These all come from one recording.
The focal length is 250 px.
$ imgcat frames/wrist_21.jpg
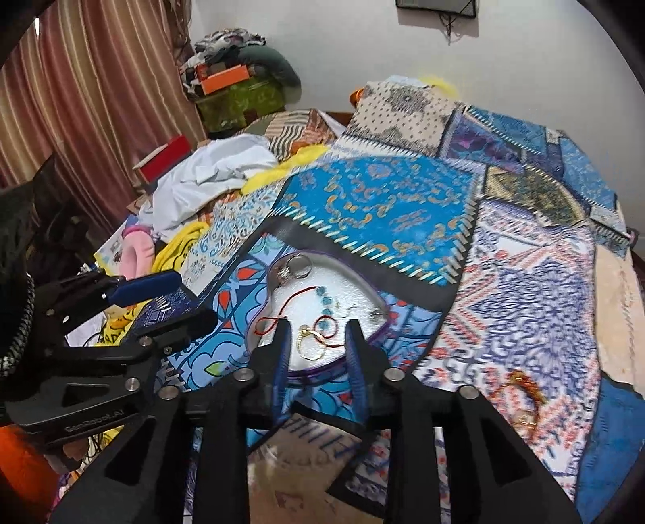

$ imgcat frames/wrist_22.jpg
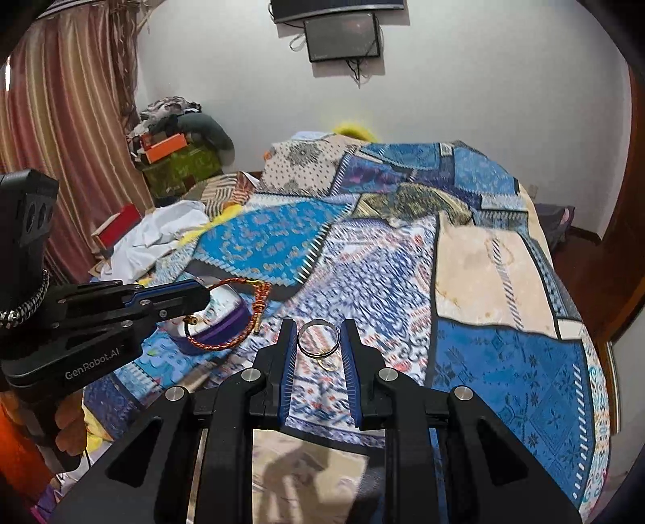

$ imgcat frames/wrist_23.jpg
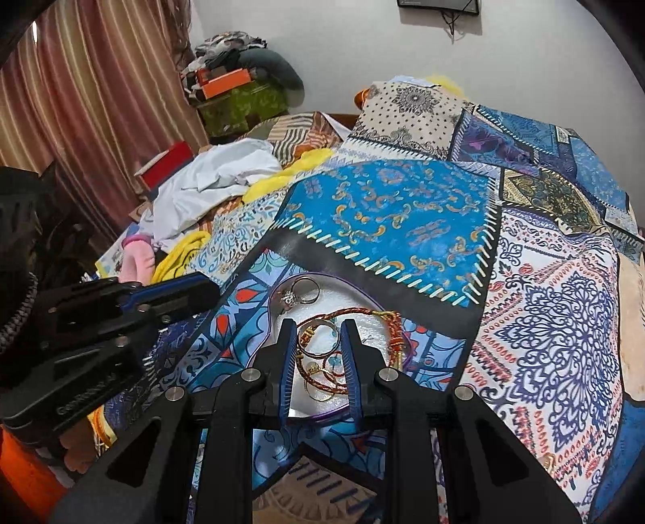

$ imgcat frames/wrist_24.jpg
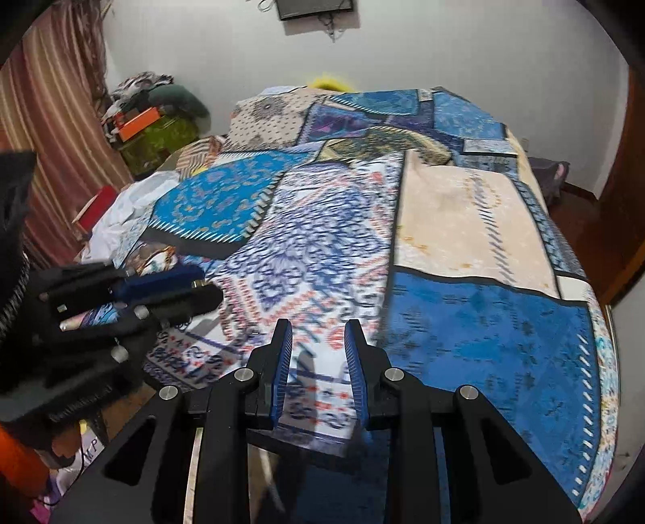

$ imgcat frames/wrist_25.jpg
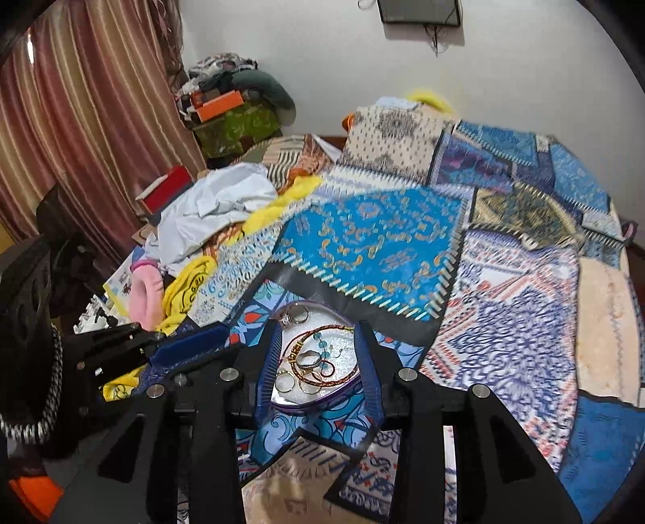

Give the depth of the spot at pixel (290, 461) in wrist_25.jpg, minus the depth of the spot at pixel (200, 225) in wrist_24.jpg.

-17.1 cm

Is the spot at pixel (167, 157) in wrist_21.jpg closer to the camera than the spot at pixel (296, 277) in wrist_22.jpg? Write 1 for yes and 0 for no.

0

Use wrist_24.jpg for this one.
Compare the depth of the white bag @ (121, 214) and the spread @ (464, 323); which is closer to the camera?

the spread

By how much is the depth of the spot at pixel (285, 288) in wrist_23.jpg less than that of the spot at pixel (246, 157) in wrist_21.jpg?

60.6 cm

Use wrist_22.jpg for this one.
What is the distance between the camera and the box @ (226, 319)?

approx. 25.4 cm

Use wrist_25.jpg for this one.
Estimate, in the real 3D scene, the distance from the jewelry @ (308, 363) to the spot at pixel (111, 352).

approx. 15.7 cm

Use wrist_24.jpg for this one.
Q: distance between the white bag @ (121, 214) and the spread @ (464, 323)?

approx. 96.9 cm

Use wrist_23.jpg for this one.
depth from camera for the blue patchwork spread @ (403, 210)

approx. 23.9 cm

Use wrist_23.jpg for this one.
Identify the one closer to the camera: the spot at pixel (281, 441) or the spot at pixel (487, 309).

the spot at pixel (281, 441)

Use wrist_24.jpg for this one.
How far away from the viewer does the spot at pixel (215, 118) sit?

approx. 146.6 cm

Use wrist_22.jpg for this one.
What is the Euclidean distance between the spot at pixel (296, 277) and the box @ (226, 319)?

approx. 11.5 cm

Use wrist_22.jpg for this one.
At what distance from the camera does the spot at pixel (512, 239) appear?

approx. 30.2 cm

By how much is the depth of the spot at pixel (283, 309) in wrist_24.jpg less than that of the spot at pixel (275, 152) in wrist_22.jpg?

53.7 cm

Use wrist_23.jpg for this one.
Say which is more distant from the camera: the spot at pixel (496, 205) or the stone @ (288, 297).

the spot at pixel (496, 205)

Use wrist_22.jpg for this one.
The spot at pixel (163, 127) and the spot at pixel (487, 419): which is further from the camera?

the spot at pixel (163, 127)

